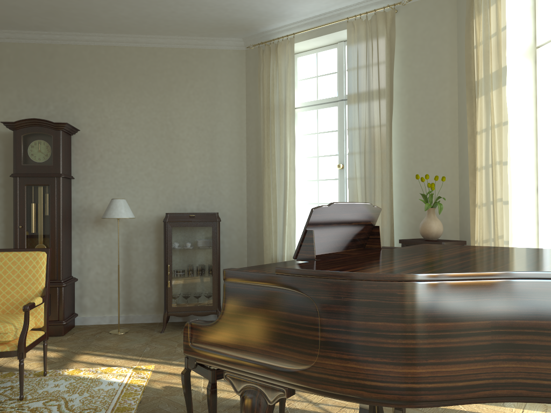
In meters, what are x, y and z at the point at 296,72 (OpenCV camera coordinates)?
(0.27, -1.71, 6.06)

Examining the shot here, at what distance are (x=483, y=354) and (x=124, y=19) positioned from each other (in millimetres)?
5257

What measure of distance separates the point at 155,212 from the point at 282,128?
6.36ft

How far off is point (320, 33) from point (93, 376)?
4256mm

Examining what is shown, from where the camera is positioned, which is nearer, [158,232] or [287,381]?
[287,381]

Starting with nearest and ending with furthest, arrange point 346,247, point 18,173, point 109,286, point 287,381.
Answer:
point 287,381 → point 346,247 → point 18,173 → point 109,286

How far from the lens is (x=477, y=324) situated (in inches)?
63.9

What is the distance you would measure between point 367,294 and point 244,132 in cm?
479

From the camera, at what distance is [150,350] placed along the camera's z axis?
15.7 ft

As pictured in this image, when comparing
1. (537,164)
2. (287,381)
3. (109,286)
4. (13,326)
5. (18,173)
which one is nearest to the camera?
(287,381)

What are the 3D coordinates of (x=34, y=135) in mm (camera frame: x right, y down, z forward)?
(-2735, -802, 5408)

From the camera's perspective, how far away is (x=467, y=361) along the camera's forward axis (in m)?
1.61

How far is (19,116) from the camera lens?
586 cm

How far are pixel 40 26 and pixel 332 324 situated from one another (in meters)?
5.58

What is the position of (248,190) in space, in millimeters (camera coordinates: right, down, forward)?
(-351, -212, 6166)

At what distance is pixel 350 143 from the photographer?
5.05 m

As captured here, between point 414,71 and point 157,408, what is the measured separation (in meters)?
3.84

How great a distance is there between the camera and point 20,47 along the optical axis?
5.87 metres

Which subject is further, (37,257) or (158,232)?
(158,232)

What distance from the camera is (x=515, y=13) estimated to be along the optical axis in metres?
3.86

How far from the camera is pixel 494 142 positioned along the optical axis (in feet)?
12.0

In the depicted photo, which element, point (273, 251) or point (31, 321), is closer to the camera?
point (31, 321)

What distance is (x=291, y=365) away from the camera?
1.77 metres
